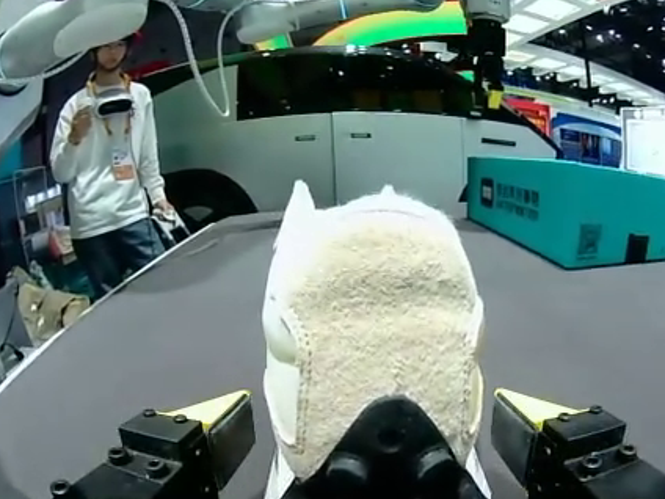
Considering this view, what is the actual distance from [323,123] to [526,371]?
242.9cm

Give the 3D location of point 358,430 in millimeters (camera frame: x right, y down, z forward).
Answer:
(5, 38, 63)

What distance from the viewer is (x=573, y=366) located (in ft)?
0.573

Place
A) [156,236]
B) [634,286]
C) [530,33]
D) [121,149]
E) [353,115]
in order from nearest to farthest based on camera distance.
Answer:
1. [634,286]
2. [121,149]
3. [156,236]
4. [353,115]
5. [530,33]

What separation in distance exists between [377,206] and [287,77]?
272.8cm

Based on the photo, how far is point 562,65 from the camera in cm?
475.4

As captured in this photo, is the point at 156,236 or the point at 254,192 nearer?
the point at 156,236

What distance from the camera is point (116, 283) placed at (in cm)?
113.5

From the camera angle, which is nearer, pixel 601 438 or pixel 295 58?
pixel 601 438

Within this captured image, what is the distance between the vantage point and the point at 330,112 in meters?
2.476

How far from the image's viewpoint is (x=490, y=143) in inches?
96.56

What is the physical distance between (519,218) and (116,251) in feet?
4.340

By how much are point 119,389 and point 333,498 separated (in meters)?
0.216

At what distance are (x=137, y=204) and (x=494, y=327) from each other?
1.343 meters

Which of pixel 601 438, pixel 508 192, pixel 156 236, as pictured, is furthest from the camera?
pixel 156 236

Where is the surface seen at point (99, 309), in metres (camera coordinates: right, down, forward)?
(-0.305, 0.069, 0.349)

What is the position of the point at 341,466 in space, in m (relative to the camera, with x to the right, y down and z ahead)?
(0.001, 0.045, 0.059)

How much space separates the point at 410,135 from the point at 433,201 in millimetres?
571

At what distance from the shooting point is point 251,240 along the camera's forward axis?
2.049 feet

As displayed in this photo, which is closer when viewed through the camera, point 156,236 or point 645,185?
point 645,185

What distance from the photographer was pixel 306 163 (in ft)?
8.075

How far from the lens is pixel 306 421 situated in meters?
0.069

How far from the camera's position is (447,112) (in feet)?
8.174
